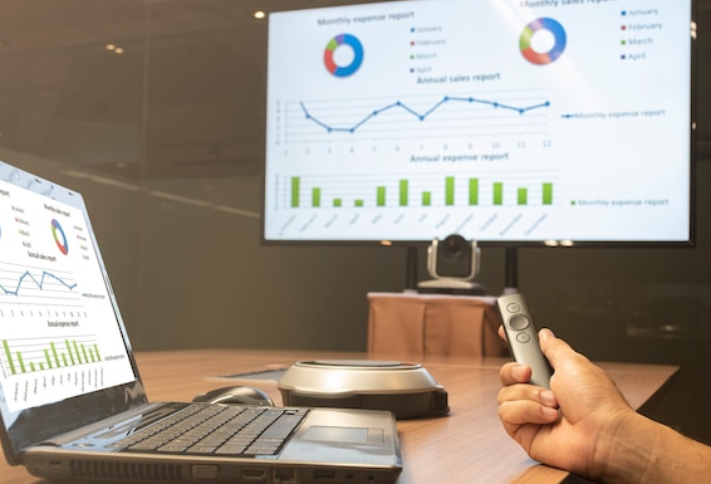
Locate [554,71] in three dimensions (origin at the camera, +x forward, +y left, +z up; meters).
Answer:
(1.94, -0.49, 0.42)

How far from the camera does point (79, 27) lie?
226 centimetres

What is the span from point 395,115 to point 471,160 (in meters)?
0.24

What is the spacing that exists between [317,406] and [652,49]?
1455 millimetres

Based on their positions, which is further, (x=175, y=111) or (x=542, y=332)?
(x=175, y=111)

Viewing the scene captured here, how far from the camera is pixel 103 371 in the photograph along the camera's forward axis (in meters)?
0.65

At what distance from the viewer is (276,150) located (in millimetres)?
2134

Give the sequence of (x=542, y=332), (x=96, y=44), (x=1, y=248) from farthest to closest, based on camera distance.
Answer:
(x=96, y=44) → (x=542, y=332) → (x=1, y=248)

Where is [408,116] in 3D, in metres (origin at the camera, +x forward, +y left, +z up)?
(2.04, -0.14, 0.32)

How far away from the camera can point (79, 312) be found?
2.12ft

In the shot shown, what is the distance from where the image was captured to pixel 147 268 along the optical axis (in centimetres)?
261

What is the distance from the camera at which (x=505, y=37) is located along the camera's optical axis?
1.99 metres

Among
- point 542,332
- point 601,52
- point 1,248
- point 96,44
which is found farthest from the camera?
point 96,44

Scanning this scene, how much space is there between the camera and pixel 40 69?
2.09 metres

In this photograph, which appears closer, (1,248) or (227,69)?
(1,248)

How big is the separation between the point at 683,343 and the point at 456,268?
2.25 feet

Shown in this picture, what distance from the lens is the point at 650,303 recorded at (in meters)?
2.17

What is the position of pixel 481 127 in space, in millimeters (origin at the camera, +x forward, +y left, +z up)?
(1975, -317, 287)

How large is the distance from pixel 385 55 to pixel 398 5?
14 centimetres

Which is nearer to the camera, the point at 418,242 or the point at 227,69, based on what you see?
the point at 418,242

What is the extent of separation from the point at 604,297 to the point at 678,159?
20.7 inches

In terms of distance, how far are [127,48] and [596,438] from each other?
2.18m

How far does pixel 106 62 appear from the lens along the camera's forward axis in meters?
2.38
